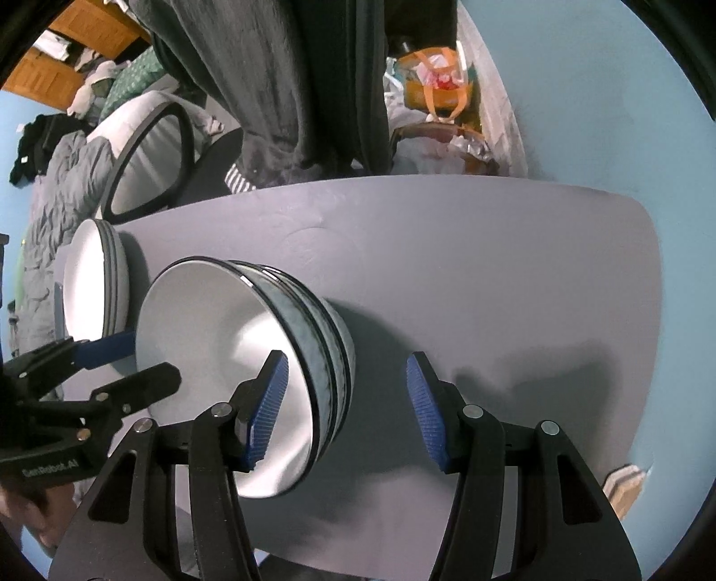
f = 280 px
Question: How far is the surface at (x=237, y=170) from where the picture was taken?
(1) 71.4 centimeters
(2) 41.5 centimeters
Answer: (2)

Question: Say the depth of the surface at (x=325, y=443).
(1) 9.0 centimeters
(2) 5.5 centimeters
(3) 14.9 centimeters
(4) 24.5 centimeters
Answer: (1)

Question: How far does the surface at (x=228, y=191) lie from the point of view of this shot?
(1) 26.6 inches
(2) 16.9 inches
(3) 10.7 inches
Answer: (2)

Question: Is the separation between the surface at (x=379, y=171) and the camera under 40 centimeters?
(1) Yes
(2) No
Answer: (1)

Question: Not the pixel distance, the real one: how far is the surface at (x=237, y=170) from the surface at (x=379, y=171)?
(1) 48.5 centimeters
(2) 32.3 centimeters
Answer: (2)

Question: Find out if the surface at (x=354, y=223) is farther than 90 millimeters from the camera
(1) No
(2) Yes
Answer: (2)

